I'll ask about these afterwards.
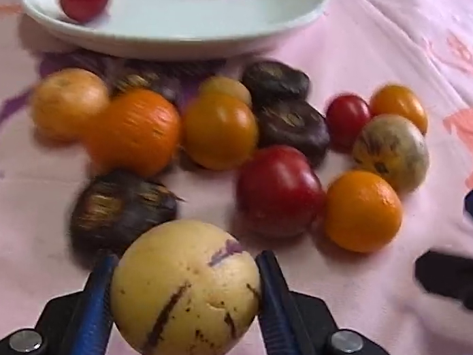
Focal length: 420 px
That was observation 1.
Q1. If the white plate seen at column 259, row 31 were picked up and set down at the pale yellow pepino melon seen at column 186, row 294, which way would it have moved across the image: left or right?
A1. Left

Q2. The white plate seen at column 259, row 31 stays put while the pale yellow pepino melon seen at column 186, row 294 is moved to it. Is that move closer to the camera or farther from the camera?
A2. Farther

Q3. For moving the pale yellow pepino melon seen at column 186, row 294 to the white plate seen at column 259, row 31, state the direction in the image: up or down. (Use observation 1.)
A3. Up

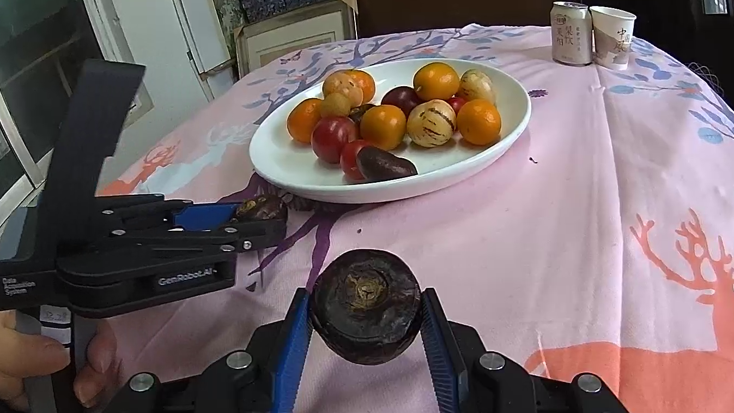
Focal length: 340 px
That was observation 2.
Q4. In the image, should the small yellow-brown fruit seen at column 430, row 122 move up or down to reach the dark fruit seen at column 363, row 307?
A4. Down

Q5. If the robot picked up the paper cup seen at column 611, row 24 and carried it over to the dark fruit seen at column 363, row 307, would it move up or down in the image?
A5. Down

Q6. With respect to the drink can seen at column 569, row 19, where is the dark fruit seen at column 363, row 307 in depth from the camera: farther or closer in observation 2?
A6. Closer

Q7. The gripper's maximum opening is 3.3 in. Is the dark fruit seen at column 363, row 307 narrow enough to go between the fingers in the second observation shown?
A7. Yes

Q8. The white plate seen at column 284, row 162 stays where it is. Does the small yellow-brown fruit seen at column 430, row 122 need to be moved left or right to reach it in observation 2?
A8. Left

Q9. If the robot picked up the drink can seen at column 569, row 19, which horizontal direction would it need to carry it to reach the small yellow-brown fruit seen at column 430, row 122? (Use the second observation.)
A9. Left

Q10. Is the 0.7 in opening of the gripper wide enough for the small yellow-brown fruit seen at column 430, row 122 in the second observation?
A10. No

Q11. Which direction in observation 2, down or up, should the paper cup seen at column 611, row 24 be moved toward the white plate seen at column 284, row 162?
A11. Down

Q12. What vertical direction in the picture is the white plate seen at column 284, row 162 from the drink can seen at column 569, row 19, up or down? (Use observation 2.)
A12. Down

